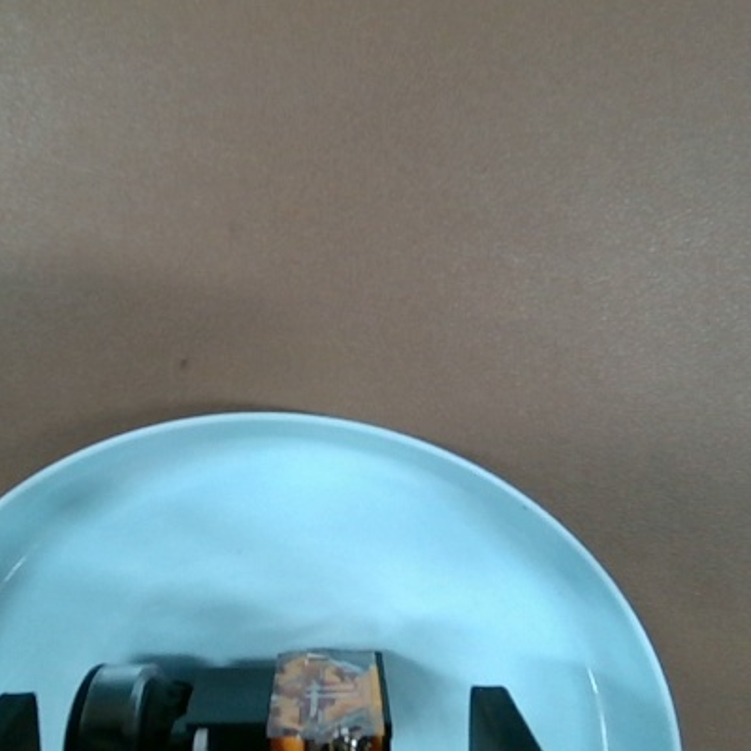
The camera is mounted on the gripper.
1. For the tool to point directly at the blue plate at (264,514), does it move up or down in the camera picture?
up
